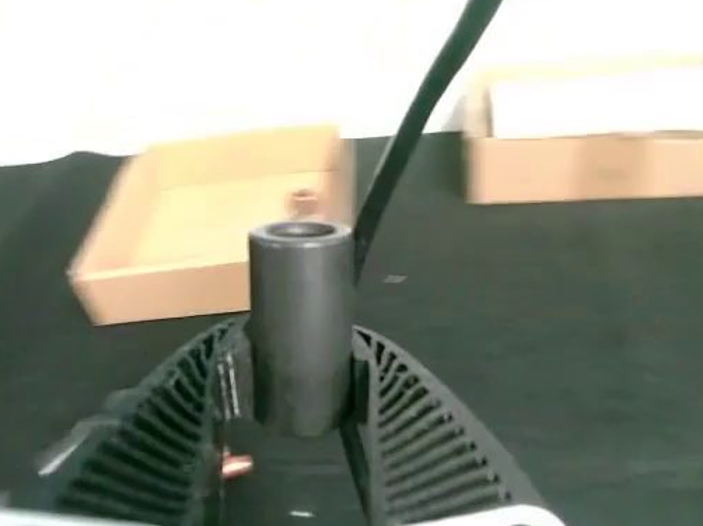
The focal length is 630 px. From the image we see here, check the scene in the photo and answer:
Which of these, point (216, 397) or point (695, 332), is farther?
point (695, 332)

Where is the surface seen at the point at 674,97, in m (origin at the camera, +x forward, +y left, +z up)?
(0.420, -0.206, 0.107)

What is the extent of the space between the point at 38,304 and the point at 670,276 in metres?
0.390

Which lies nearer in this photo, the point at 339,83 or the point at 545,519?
the point at 545,519

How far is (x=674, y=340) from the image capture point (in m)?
0.334

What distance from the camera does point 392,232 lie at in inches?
17.17

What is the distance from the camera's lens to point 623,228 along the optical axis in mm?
403

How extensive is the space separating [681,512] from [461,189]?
0.829ft

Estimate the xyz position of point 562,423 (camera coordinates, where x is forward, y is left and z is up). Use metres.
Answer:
(0.309, -0.098, -0.075)

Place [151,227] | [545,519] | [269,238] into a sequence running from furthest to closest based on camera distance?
[151,227], [269,238], [545,519]

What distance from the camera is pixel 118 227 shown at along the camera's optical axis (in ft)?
1.370

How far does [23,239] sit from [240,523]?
1.001ft

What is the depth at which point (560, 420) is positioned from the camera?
1.015ft

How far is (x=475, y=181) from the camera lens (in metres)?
0.426

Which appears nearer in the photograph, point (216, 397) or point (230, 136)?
point (216, 397)

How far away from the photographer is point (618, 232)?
15.76 inches

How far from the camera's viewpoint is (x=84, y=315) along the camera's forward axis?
401mm

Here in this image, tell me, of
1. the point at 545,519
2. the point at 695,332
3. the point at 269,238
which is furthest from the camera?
the point at 695,332

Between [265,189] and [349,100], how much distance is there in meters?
0.101

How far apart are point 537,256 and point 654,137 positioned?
0.321ft

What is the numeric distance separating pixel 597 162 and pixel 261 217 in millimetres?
222

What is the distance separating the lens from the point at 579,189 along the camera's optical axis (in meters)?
0.415

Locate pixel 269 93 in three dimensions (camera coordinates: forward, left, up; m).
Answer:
(0.499, 0.065, 0.136)
